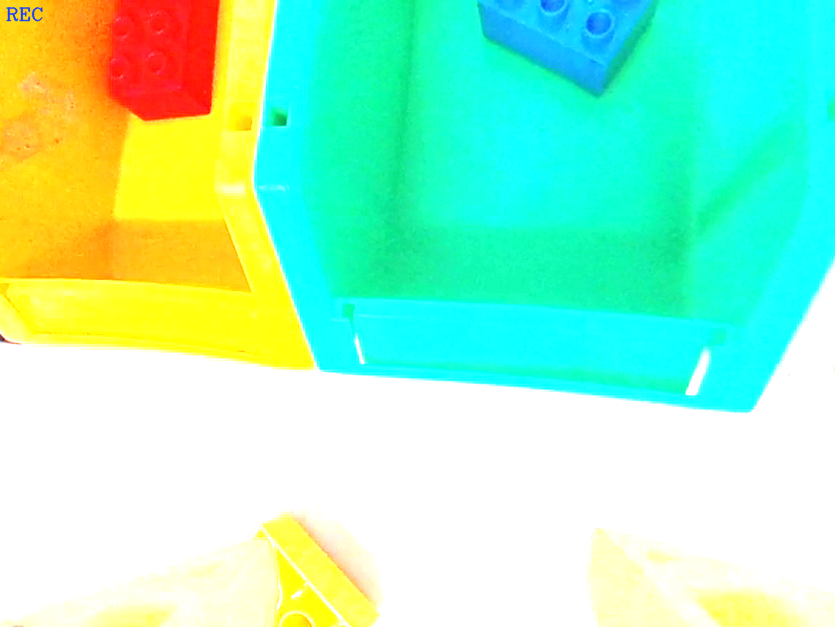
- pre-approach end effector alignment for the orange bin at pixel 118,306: left: 9.8 cm and up: 0.9 cm
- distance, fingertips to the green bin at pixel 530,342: 6.8 cm
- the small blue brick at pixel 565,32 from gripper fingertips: 16.0 cm
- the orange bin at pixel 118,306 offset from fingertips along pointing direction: 9.4 cm
